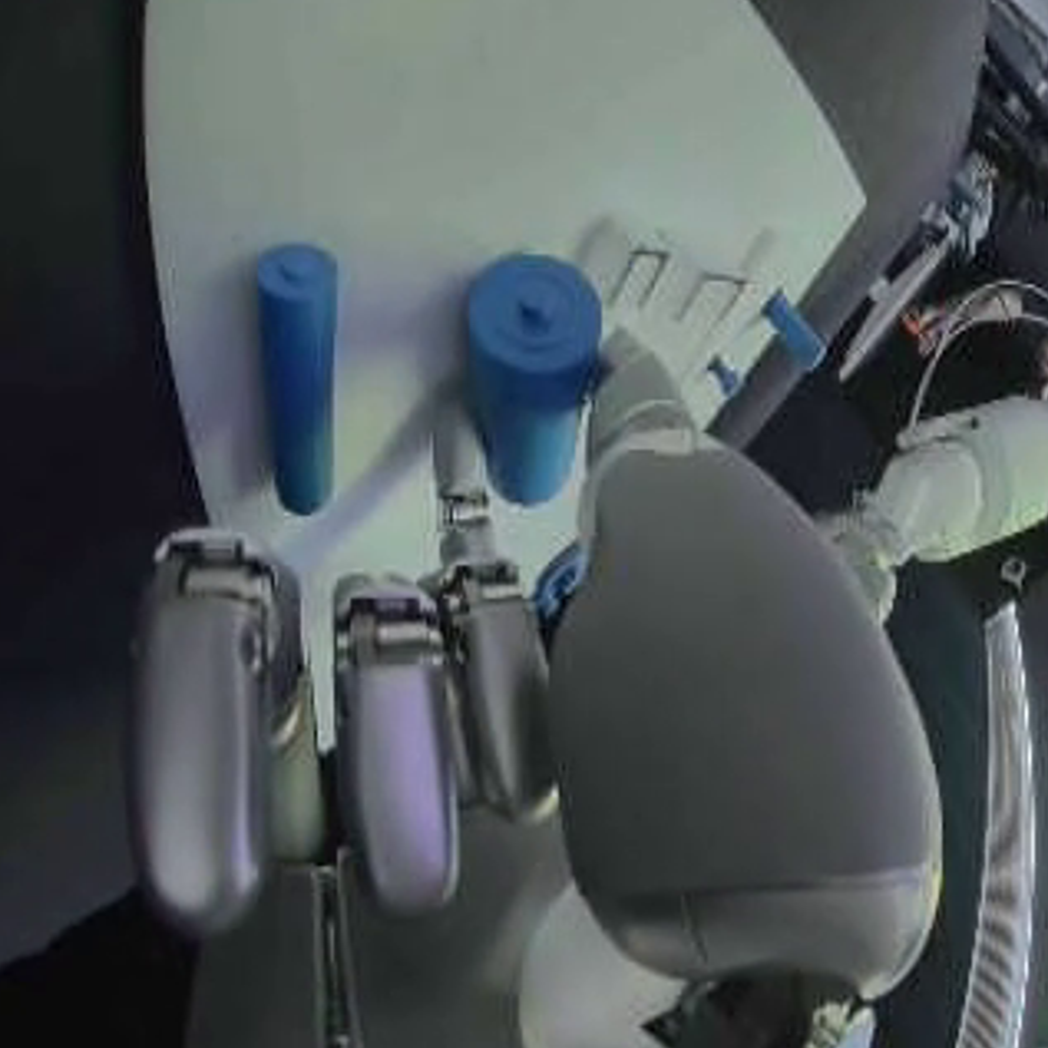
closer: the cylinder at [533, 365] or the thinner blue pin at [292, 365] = thinner blue pin
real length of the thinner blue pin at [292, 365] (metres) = 0.05
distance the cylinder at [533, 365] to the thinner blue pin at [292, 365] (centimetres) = 5
